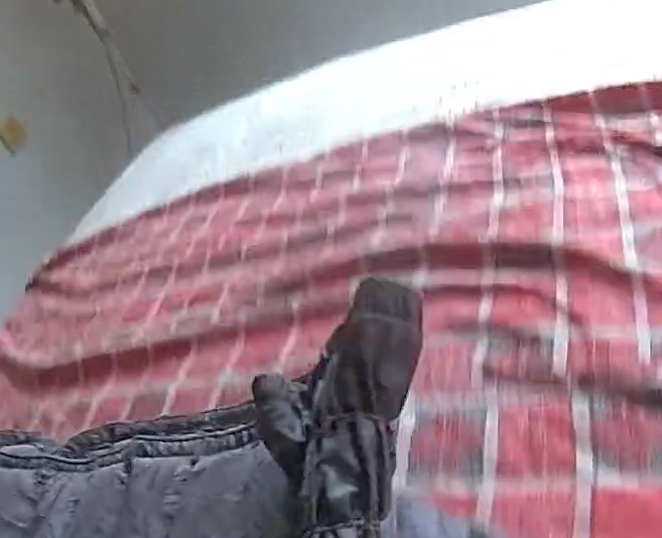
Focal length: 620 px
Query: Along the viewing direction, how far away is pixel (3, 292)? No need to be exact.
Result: 146cm.
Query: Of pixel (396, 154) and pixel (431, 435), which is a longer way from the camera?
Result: Pixel (396, 154).
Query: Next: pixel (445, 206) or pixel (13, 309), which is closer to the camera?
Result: Pixel (445, 206).
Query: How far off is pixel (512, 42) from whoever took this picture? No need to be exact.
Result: 74cm.
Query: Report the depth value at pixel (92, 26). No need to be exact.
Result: 171cm.
